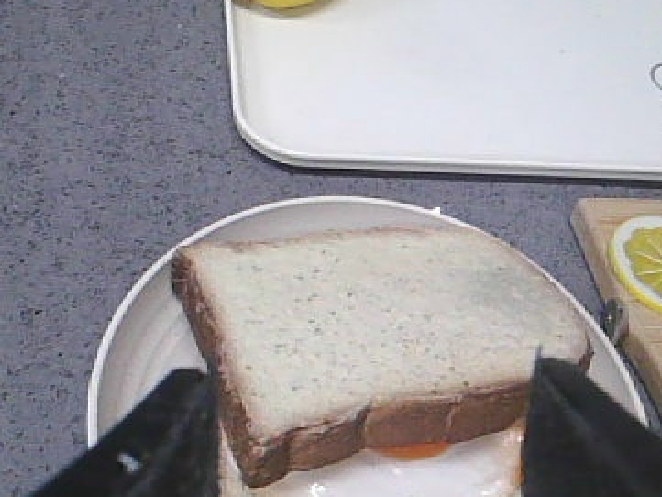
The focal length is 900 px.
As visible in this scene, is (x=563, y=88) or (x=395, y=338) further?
(x=563, y=88)

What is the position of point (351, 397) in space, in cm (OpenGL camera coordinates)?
(0.6, -4.7, -28.6)

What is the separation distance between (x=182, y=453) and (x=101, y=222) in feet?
0.993

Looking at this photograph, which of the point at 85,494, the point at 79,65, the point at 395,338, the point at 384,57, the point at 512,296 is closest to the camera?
the point at 85,494

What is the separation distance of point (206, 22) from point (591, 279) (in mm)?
248

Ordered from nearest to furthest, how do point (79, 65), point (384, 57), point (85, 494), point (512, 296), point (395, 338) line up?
point (85, 494)
point (395, 338)
point (512, 296)
point (79, 65)
point (384, 57)

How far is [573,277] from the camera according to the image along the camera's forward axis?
0.414 meters

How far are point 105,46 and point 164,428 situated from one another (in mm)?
400

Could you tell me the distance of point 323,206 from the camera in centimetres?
38.0

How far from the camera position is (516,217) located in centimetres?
43.4

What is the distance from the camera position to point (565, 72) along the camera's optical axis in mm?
521

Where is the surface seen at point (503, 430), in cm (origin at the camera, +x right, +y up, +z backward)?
(6.1, -6.4, -32.0)

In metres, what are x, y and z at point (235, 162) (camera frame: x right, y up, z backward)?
(-0.045, 0.041, -0.426)

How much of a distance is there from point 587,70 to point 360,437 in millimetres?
322

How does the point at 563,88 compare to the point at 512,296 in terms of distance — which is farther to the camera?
the point at 563,88

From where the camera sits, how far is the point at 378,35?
1.681 feet

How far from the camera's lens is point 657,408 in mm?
367

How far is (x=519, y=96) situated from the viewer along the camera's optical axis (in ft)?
1.627

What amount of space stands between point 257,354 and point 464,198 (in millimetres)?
177

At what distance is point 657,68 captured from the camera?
0.540 metres

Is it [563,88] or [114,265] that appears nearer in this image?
[114,265]

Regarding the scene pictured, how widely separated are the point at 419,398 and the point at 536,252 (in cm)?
15.2

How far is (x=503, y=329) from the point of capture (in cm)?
32.2
